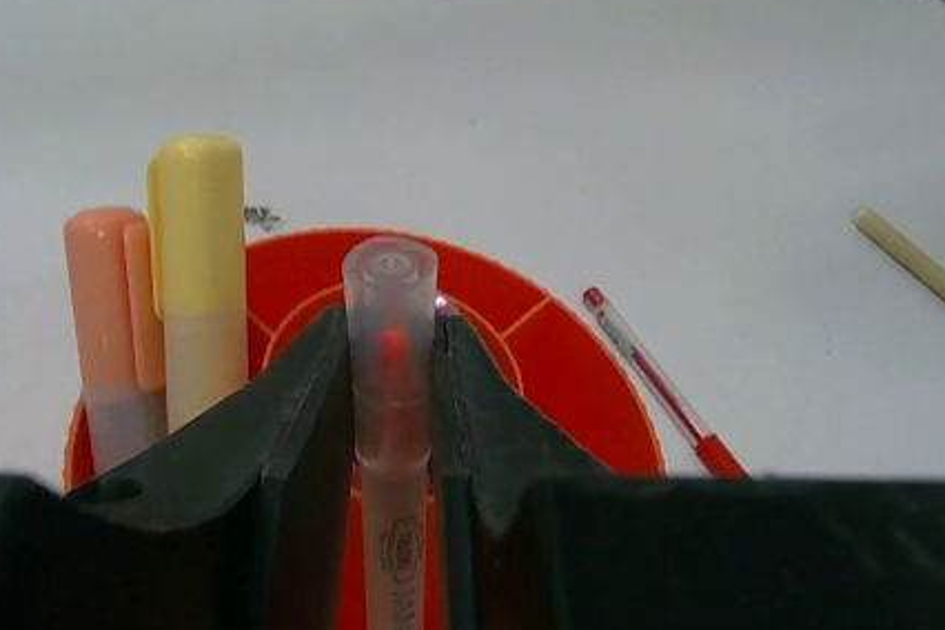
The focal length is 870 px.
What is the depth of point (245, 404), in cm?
10.0
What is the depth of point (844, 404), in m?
0.374
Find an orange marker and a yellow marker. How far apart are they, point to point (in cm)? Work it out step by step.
Orange marker: at (105, 240), depth ≈ 20.0 cm
Yellow marker: at (872, 227), depth ≈ 46.1 cm
Gap across the image ≈ 31.4 cm
Depth gap = 46.1 - 20.0 = 26.1 cm
Total distance = sqrt(gap across the image^2 + depth gap^2) = sqrt(31.4^2 + 26.1^2) = 40.8 cm
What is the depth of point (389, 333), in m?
0.126
